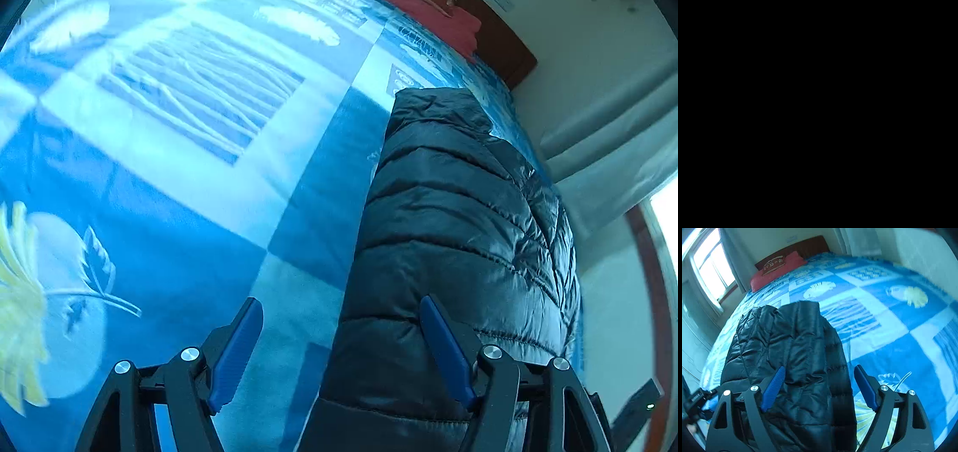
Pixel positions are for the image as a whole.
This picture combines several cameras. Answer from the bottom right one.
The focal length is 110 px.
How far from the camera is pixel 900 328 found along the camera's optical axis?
166mm

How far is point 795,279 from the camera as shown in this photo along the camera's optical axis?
645 mm

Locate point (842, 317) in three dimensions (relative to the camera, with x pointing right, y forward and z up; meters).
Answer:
(0.052, 0.240, 0.049)

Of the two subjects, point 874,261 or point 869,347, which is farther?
point 874,261

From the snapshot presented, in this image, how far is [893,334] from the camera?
166mm

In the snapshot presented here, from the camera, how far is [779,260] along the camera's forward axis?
1.020 metres

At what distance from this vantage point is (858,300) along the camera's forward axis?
26.0 centimetres

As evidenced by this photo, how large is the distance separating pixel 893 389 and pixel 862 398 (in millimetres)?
49

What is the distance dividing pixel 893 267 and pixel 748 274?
1.851m

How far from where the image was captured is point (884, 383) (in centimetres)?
12.8

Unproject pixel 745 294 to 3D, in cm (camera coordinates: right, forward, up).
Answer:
(-135.0, 144.5, 80.7)

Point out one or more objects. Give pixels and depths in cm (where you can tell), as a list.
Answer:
- bedspread (880, 324): 19.0 cm
- dark wooden headboard (803, 247)
- jacket (792, 352)
- window (711, 264)
- red pillow (778, 269): 104.1 cm

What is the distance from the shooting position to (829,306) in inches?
11.19

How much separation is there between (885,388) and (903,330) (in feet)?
0.519

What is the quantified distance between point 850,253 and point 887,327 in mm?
723

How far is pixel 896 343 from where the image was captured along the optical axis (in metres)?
0.154

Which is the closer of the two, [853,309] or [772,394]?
[772,394]

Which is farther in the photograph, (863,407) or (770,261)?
(770,261)
